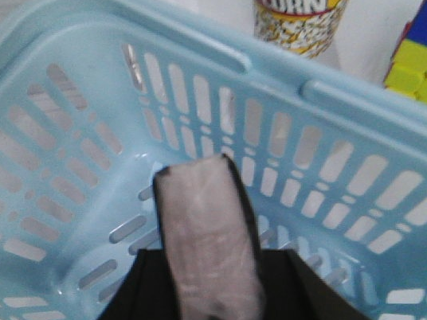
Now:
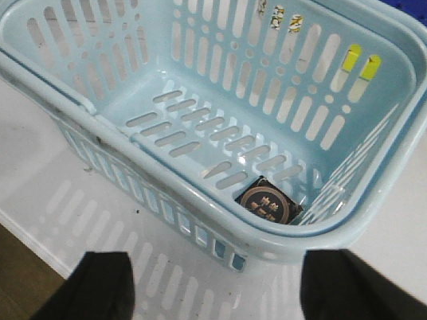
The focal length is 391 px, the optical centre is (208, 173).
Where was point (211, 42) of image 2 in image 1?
[196, 133]
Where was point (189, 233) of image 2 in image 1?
out of view
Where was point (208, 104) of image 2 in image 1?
hidden
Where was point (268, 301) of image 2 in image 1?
out of view
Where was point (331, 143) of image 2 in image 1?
[383, 250]
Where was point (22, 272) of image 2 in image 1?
hidden
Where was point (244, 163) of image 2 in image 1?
hidden
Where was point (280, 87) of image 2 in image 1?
[301, 188]
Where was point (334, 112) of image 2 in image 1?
[384, 225]
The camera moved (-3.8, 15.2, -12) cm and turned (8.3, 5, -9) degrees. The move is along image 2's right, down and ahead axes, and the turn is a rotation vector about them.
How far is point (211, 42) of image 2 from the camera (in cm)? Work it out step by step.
Match in image 1: (196, 133)
Lens distortion: small
With the camera's turn undone = (196, 133) rotated by (-8.3, -5, 9) degrees = (164, 185)
Shift in y = 185 - 42 = 143 px
Pixels from centre = 185 - 173 = 12 px
Depth = (focal length * move down - pixels from centre * move ahead) / shift = (391 * 15.2 - 12 * (-12)) / 143 = (5943.2 - (-144)) / 143 = 6087.2 / 143 = 42.6 cm
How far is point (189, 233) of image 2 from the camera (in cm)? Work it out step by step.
Match in image 1: out of view, so can't triangulate
Estimated depth ≈ 37.4 cm
